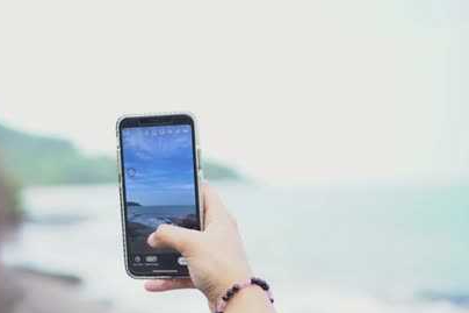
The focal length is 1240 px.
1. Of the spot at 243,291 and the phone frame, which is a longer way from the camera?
phone frame
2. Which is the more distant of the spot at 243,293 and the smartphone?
smartphone
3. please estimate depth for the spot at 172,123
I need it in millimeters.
1177
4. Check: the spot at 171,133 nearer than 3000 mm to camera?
yep
